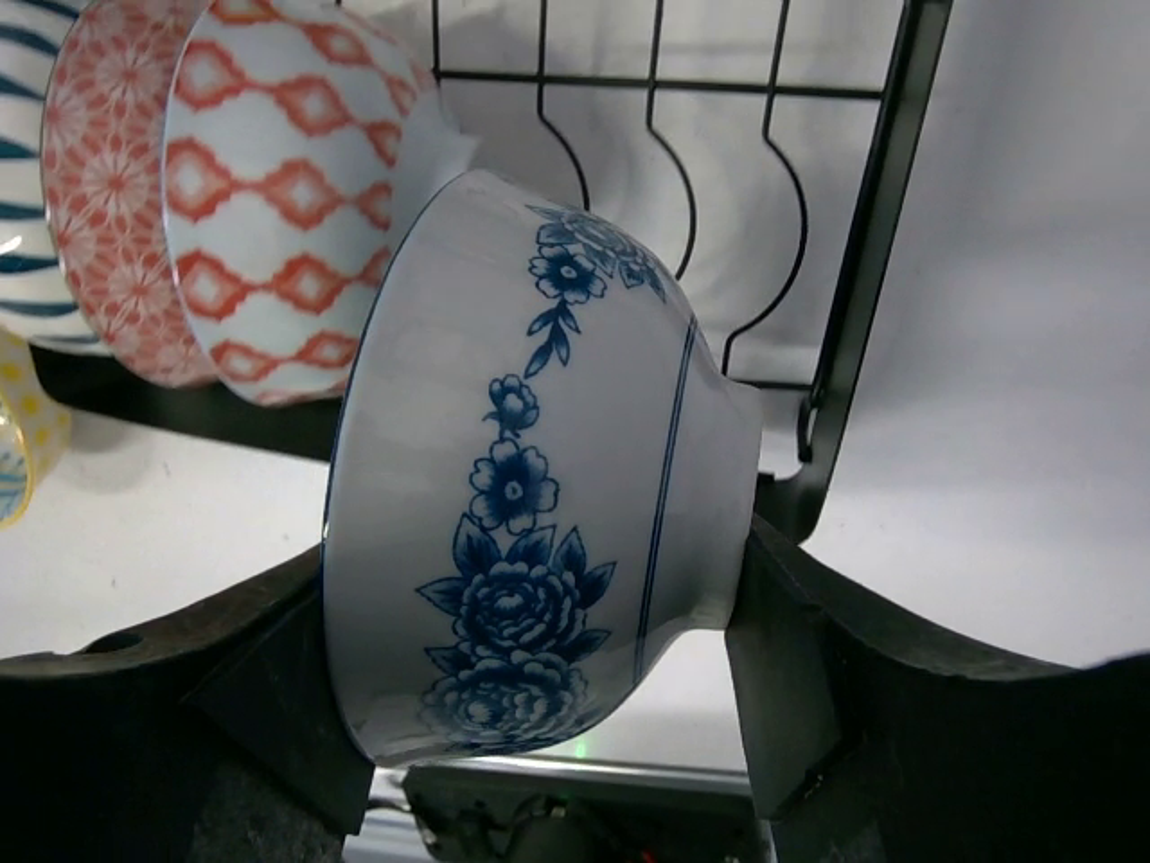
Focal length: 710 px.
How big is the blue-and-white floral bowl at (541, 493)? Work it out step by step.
Physical size: about 8.9 cm
Opposite edges: (489, 754), (596, 218)
Size in pixels = sqrt((596 - 489)^2 + (754 - 218)^2) = 547 px
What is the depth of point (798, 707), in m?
0.088
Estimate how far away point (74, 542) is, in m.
0.417
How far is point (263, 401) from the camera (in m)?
0.198
